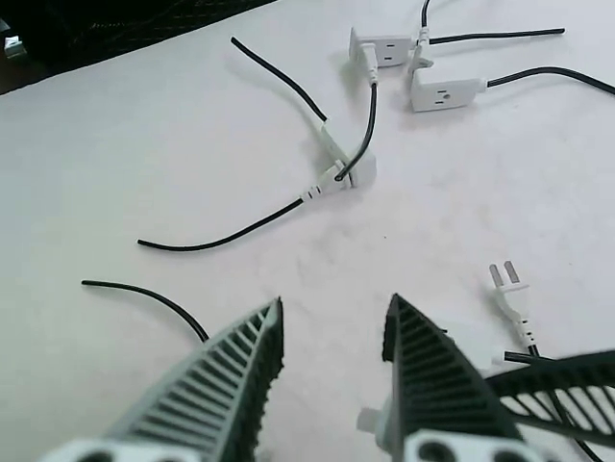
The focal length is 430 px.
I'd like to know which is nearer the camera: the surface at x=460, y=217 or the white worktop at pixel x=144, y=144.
The surface at x=460, y=217
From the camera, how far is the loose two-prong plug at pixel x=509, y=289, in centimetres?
27.7 cm
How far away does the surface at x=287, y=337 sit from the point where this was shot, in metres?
0.276 m
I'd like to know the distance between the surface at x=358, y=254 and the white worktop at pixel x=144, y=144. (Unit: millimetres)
199 mm
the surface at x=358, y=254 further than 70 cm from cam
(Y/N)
N
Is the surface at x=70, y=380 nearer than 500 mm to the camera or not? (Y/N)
Y
